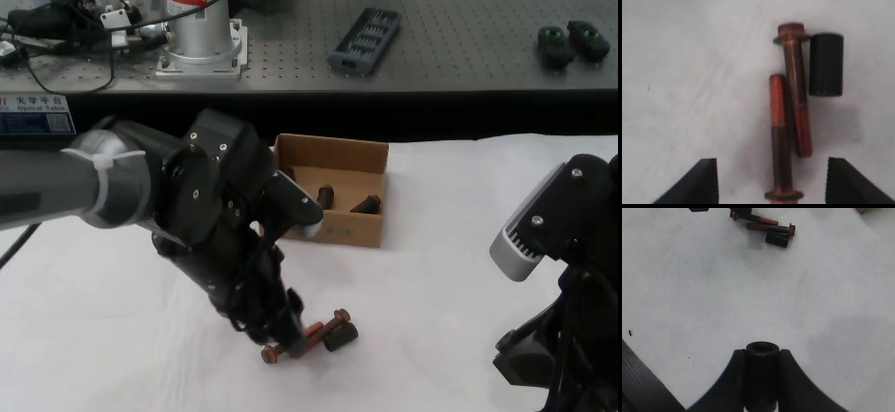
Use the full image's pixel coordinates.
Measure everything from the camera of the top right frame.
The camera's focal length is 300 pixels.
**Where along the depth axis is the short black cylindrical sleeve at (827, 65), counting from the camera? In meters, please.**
0.157 meters.

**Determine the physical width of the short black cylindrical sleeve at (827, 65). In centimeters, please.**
1.7 centimeters.

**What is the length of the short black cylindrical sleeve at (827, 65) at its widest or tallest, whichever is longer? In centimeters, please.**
3.3 centimeters.

